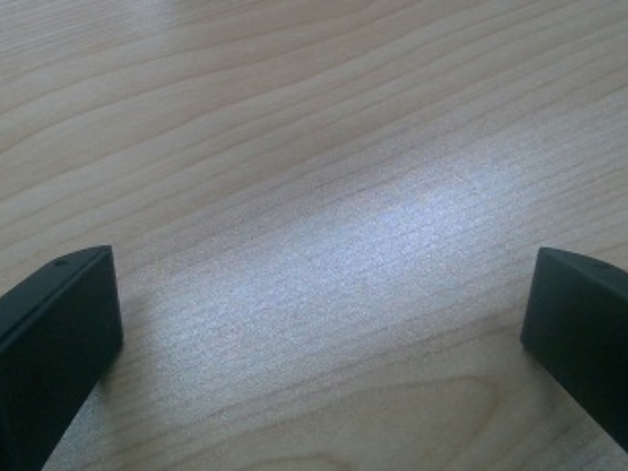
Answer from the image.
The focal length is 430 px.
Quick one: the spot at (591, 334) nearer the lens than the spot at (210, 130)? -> yes
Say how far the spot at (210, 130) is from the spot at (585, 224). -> 10.7 cm
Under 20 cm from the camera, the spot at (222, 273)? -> yes
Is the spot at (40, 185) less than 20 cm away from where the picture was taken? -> yes
